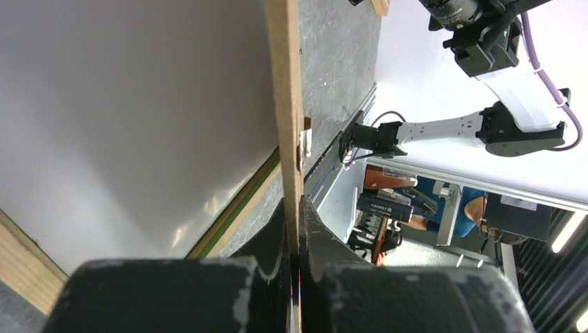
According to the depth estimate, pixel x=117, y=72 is 19 centimetres from the camera.
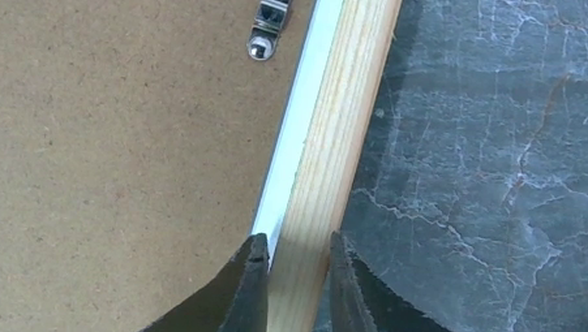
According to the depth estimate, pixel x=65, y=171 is 17 centimetres from the camera.
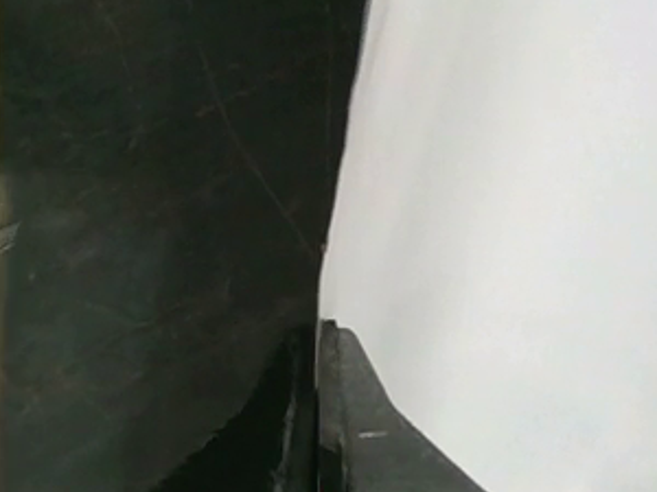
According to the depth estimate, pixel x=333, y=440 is 10 centimetres from the camera.
